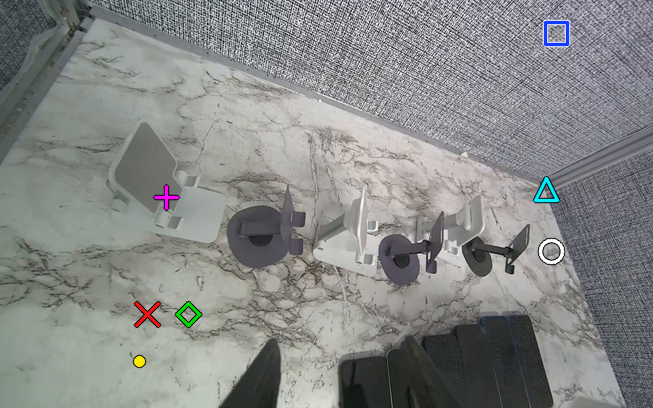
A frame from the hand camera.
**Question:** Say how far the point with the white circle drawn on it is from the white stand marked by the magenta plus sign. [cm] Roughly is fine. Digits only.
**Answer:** 85

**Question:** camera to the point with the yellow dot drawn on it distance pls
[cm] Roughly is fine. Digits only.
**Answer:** 26

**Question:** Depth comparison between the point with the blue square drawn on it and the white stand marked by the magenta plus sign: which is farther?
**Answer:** point with the blue square drawn on it

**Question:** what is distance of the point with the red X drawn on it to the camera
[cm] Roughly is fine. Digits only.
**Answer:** 27

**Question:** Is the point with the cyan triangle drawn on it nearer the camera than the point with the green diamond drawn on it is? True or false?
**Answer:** False.

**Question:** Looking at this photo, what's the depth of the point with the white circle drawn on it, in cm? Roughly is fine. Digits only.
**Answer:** 63

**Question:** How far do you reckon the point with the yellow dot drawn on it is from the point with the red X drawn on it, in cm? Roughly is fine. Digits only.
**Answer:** 4

